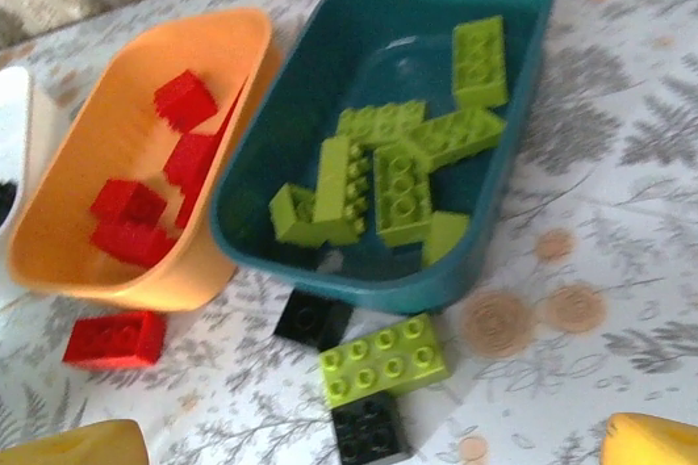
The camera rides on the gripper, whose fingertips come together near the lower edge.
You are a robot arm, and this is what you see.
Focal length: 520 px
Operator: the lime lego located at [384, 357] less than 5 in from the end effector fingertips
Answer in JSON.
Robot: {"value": false}
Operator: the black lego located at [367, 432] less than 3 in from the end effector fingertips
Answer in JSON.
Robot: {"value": false}
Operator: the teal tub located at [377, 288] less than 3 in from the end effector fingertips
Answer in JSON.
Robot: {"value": false}
